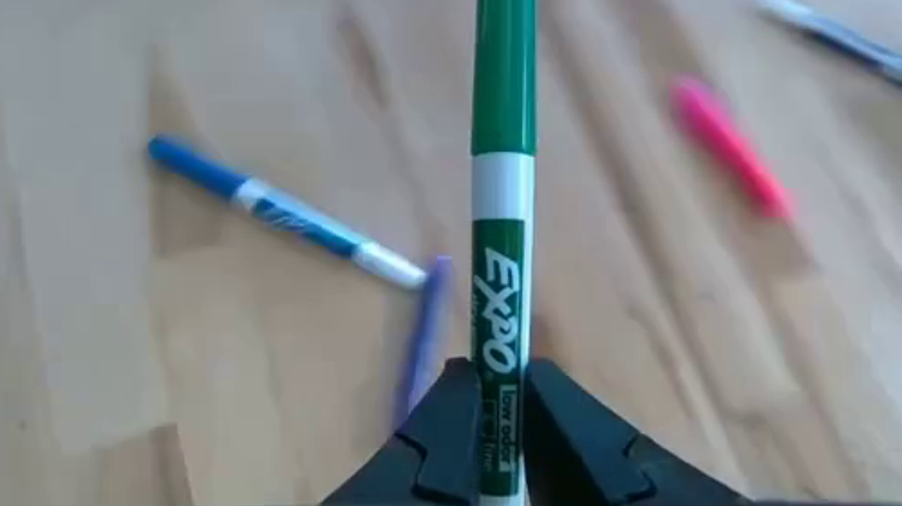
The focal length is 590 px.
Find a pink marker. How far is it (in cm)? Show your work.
Location: (709, 121)
Edge pixels: (676, 80), (779, 217)
Size in the image = √((779 − 676)² + (217 − 80)²) = 171 px
Actual size ≈ 9.1 cm
Depth = focal length × actual size ÷ size in the image = 590 × 9.1 ÷ 171 = 31.4 cm
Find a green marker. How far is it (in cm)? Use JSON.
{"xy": [512, 264], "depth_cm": 9.5}
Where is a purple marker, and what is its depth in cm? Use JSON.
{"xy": [434, 288], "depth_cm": 26.5}
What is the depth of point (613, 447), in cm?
7.0
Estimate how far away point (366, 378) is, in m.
0.250
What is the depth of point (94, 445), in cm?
23.0
